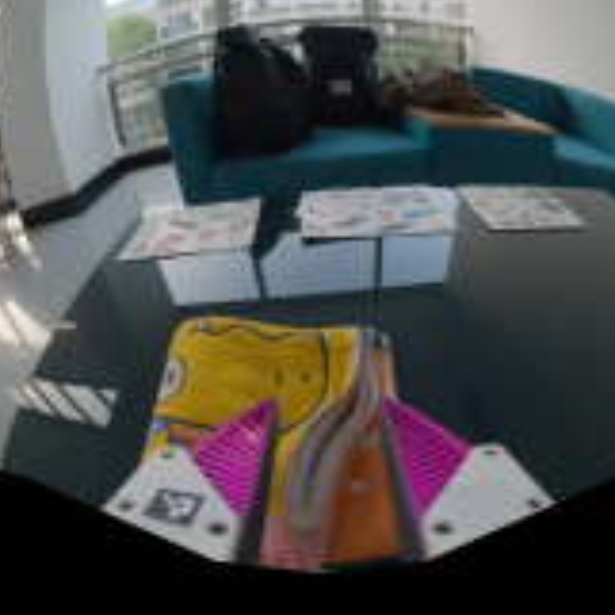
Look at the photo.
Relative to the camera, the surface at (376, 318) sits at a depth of 30.6 centimeters.
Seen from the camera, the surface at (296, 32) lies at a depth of 199.0 centimeters.
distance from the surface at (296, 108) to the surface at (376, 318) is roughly 76.8 centimeters
